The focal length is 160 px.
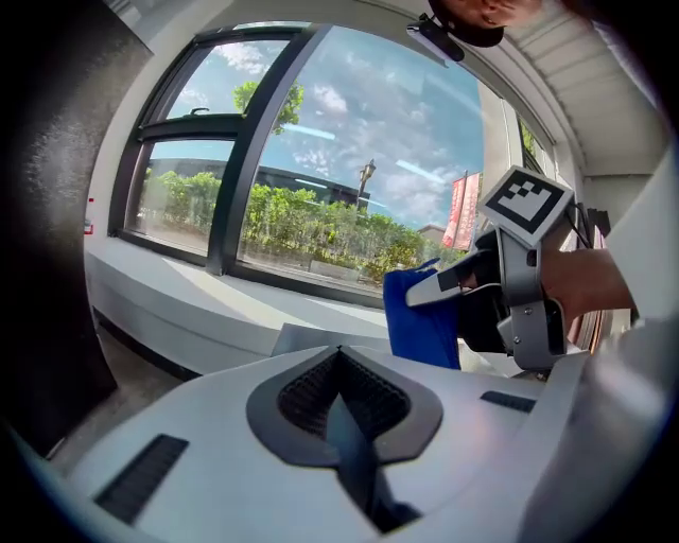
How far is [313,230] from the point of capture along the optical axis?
0.722 meters

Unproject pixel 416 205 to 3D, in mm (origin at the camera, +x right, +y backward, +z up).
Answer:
(408, -756, 341)

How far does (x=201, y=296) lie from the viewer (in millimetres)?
392

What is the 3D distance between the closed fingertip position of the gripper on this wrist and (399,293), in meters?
0.116

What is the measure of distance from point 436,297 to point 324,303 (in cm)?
51.9

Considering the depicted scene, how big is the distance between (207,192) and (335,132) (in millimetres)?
680

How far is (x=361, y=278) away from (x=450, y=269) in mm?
666

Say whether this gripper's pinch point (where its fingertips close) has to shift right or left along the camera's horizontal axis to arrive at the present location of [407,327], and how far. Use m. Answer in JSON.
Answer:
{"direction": "right", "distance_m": 0.075}

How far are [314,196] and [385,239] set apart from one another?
397 mm

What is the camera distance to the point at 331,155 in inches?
25.84

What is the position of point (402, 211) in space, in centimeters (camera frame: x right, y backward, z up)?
(32.6, -75.4, 29.9)

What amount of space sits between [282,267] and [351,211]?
418mm

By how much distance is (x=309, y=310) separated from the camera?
0.539m

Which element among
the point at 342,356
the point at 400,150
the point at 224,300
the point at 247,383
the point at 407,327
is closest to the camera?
the point at 247,383

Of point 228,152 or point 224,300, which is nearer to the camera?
point 224,300

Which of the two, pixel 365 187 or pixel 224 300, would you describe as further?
pixel 365 187

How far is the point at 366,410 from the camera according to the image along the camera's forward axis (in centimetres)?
7.5

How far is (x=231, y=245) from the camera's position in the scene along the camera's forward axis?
0.614 metres

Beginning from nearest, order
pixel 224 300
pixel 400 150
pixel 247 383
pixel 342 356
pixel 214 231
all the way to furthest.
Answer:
1. pixel 247 383
2. pixel 342 356
3. pixel 224 300
4. pixel 214 231
5. pixel 400 150

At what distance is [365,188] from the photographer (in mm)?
709

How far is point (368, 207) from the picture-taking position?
2.396 feet

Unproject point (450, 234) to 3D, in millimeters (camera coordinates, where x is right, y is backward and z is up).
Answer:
(657, -819, 209)

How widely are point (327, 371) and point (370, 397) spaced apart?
31 mm

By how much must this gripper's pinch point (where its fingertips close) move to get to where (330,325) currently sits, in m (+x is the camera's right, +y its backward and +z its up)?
(-0.031, -0.369, -0.115)

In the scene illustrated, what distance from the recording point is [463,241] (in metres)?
0.839

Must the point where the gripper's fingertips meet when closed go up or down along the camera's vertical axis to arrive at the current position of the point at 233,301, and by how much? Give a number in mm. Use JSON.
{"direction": "down", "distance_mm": 42}

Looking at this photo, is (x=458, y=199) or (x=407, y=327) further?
(x=458, y=199)
